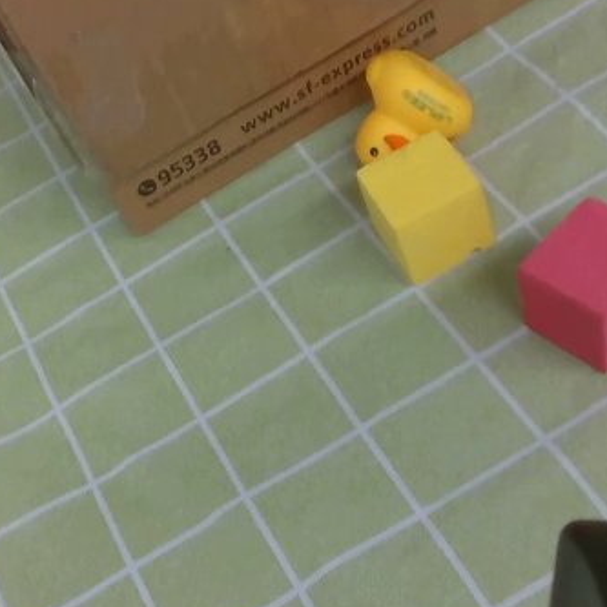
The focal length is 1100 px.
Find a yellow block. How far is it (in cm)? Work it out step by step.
Pixel: (423, 194)
Opposite edges: (399, 150), (458, 263)
Size in pixels = √((458 - 399)² + (263 - 150)²) = 127 px
Actual size ≈ 5.1 cm
Depth = focal length · actual size / size in pixels = 1100 · 5.1 / 127 = 44.2 cm
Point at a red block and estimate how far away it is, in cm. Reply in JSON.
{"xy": [602, 279], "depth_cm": 37.3}
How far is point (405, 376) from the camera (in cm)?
41.9
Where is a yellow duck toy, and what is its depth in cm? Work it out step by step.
Pixel: (420, 99)
Opposite edges: (390, 52), (416, 137)
Size in pixels = √((416 - 390)² + (137 - 52)²) = 89 px
Actual size ≈ 3.7 cm
Depth = focal length · actual size / size in pixels = 1100 · 3.7 / 89 = 45.7 cm
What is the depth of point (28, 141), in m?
0.561
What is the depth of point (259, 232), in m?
0.480
